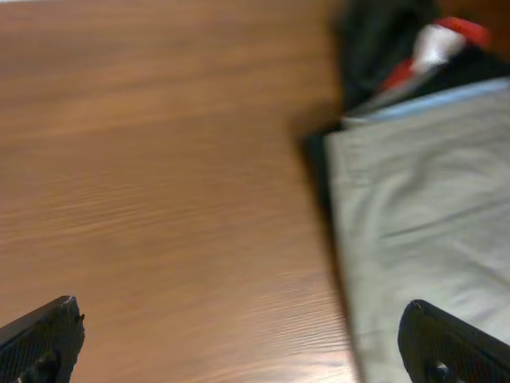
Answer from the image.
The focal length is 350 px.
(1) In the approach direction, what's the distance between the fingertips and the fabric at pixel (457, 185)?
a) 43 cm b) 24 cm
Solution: b
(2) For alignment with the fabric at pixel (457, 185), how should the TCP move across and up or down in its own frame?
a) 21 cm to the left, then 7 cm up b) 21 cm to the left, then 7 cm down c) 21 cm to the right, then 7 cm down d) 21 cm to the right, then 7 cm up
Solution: c
